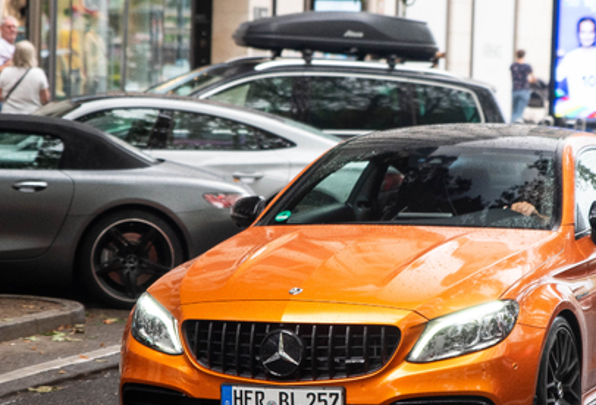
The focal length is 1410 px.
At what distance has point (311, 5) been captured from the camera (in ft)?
93.0

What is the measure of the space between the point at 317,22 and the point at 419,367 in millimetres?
10159

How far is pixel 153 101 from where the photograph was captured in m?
11.6

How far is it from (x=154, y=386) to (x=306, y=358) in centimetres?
67

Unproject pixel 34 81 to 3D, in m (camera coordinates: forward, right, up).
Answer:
(14.59, -2.71, 1.24)

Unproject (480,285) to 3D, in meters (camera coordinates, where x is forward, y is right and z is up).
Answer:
(5.47, 0.71, -0.32)

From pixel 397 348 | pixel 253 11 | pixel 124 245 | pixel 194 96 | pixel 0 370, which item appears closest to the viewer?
pixel 397 348

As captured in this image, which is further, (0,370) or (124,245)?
(124,245)

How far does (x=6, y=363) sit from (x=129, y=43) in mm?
15798

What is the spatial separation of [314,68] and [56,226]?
4584mm

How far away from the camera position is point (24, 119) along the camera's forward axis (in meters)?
10.1

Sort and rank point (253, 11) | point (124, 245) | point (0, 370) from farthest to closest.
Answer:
point (253, 11)
point (124, 245)
point (0, 370)

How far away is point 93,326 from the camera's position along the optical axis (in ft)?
30.7

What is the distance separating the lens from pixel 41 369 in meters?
7.91

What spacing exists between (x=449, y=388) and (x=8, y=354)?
3877mm

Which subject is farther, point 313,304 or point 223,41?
point 223,41

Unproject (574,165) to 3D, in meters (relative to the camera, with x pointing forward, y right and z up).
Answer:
(6.60, 1.30, 0.18)

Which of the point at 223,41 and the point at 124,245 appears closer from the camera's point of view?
the point at 124,245

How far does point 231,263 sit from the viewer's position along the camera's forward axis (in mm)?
5977

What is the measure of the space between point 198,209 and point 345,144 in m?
3.03

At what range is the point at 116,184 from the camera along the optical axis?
9926 millimetres

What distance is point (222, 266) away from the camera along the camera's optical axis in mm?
5958

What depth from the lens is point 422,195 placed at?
651cm
